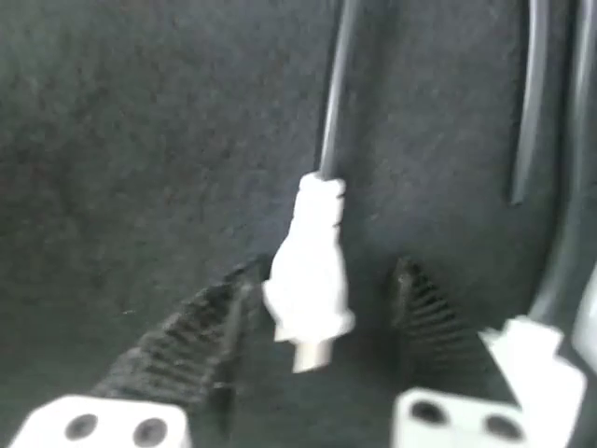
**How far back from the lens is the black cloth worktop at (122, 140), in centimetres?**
11.0

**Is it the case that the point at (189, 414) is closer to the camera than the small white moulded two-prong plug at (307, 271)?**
Yep

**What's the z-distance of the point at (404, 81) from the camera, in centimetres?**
10.2

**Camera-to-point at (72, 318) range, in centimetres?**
12.7

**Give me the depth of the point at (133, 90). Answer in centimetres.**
10.6

